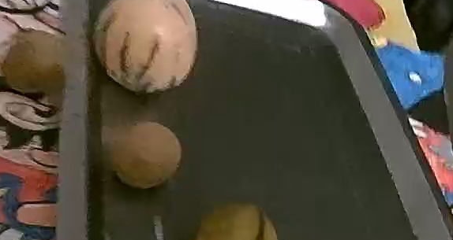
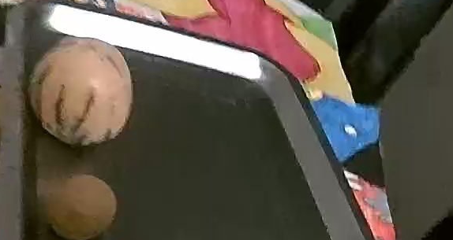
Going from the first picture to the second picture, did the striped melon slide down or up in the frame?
down
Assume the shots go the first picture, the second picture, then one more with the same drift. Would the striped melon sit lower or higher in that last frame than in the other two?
lower
